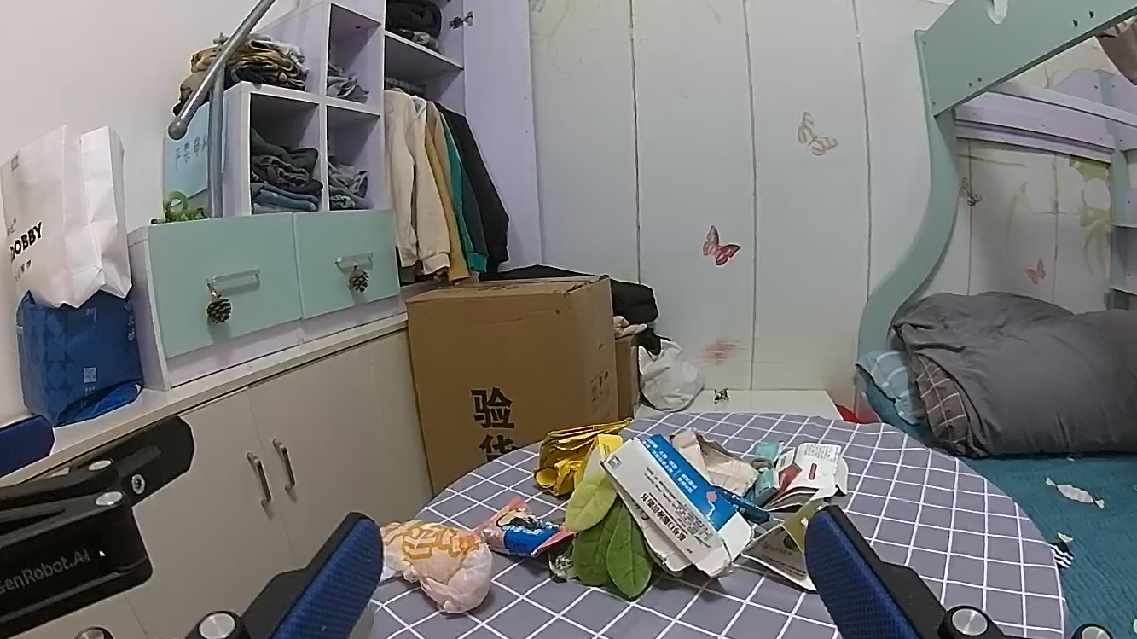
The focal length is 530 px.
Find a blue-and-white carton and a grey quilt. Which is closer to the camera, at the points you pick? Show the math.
Blue-and-white carton: at (677, 500), depth ≈ 33.5 cm
Grey quilt: at (1034, 374), depth ≈ 92.1 cm
Depths: 33.5 < 92.1
Answer: blue-and-white carton
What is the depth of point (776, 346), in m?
1.720
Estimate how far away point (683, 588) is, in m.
0.341
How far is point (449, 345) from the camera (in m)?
1.216
